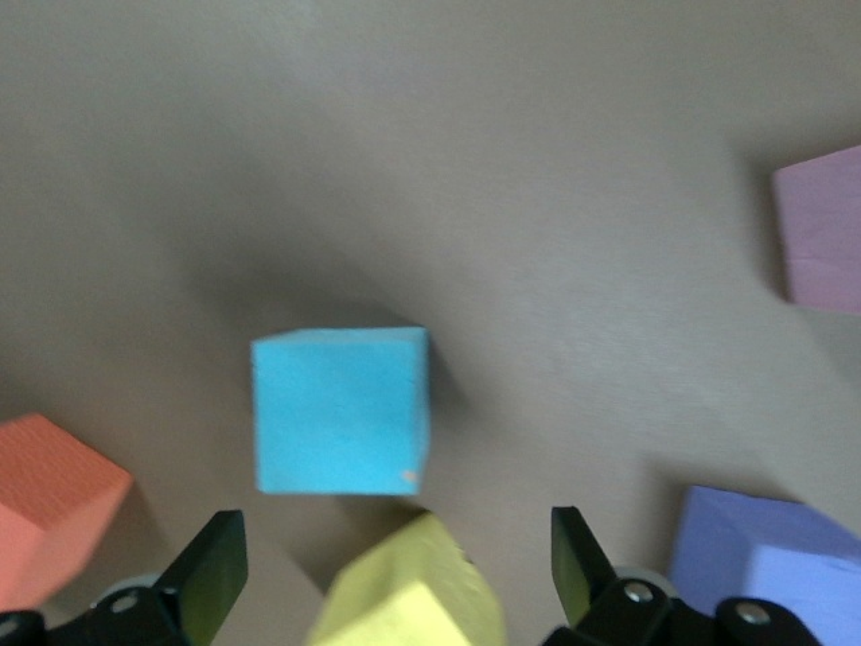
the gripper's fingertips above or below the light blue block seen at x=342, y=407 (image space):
Below
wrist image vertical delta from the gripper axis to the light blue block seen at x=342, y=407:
Up 0.027m
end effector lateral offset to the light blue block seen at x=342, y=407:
Left 0.022m
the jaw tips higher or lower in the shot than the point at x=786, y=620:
Higher
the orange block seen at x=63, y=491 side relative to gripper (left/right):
Left
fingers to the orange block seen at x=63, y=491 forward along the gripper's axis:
0.063m
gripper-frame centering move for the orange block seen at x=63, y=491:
Left 0.152m, down 0.021m
